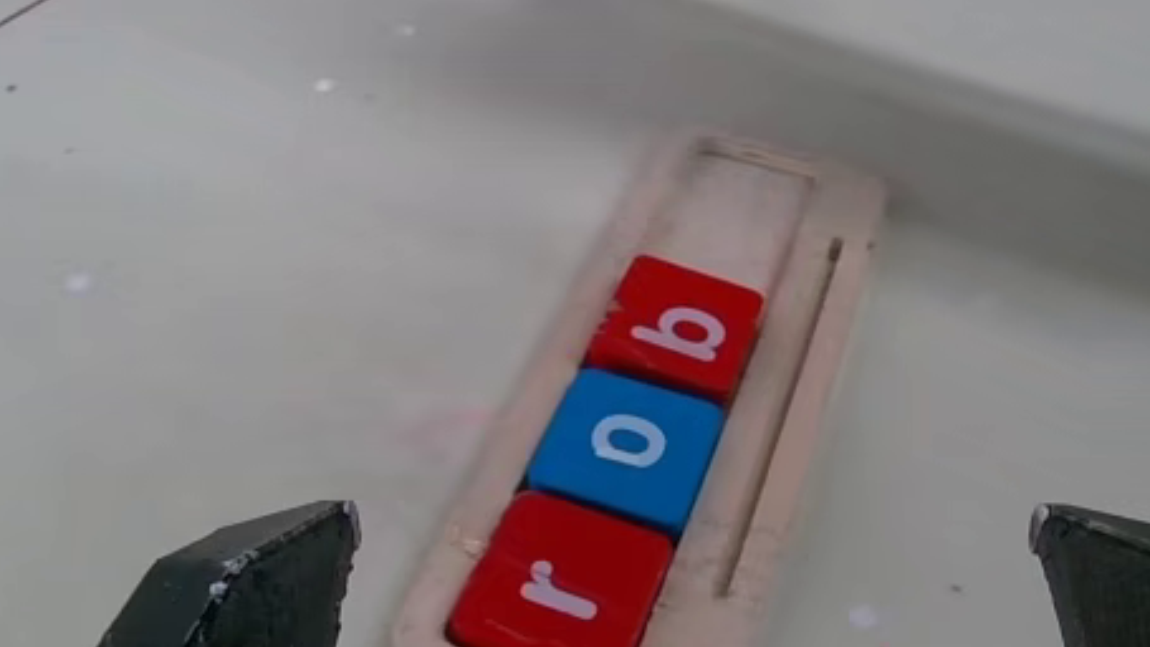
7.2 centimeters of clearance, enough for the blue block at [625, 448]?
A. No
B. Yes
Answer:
B.
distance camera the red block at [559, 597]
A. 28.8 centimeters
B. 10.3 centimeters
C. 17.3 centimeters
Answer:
C.
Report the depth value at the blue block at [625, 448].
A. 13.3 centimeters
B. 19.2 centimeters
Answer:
B.
